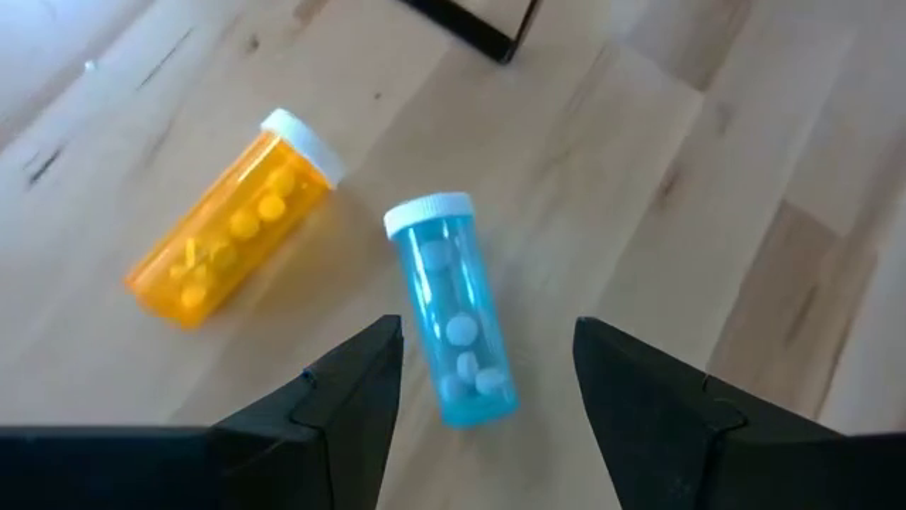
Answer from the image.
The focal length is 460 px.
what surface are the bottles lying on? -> on a light wood surface
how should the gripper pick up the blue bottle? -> close the jaws gently around the sides of its body so the plastic doesn't get crushed.
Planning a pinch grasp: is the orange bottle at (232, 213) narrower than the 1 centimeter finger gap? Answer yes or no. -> no
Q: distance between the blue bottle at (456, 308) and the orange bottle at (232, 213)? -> 6.8 centimeters
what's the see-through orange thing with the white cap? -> it's a pill bottle with some round tablets inside.
